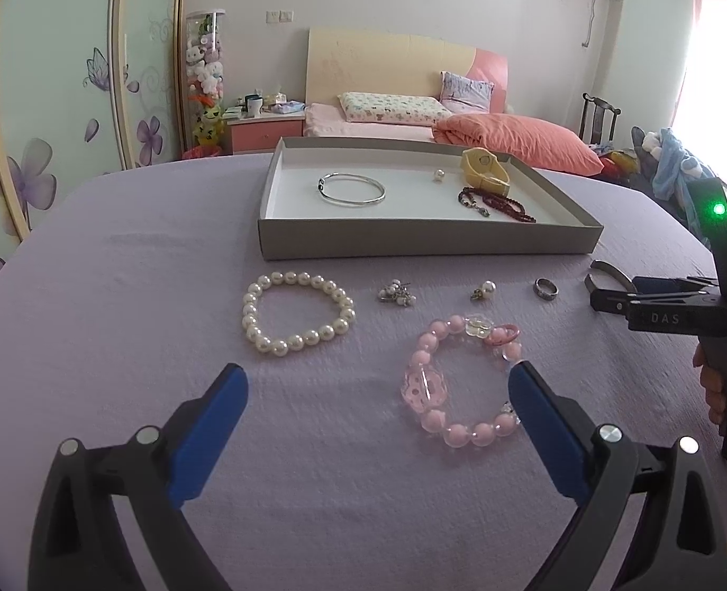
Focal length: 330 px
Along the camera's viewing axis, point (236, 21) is 54.1 in out.
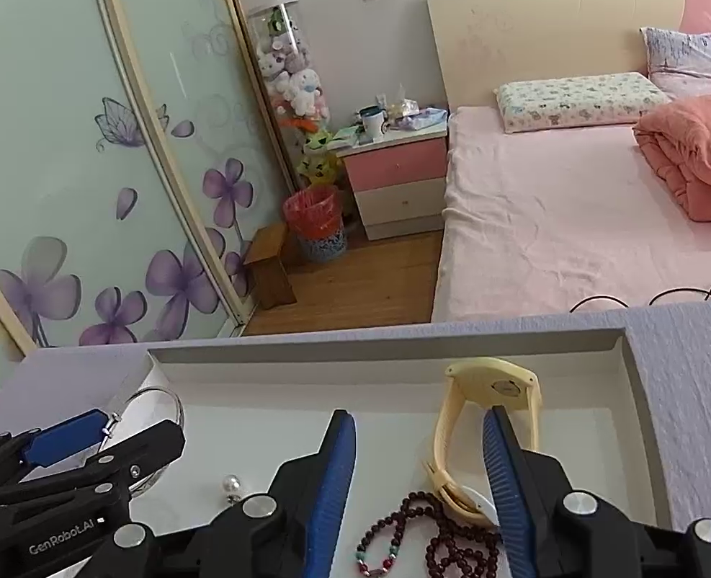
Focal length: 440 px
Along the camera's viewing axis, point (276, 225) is 76.4 in out.
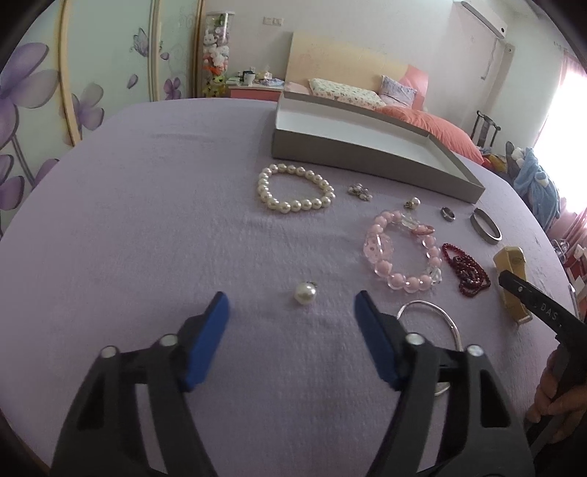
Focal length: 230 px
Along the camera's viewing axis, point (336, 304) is 5.3 in out.
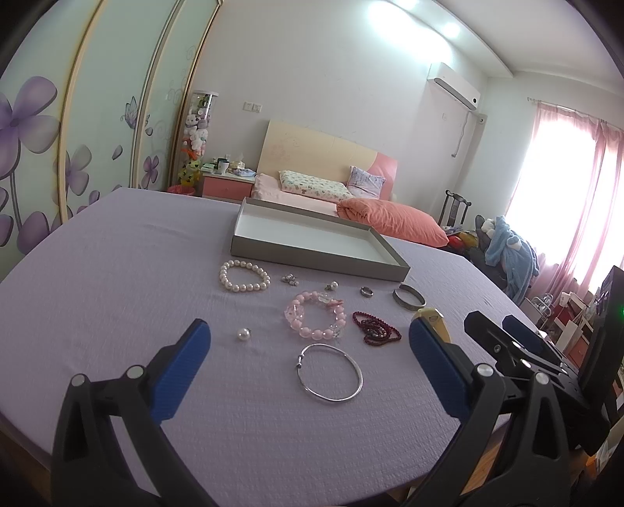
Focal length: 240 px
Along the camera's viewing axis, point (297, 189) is 75.6 in out.
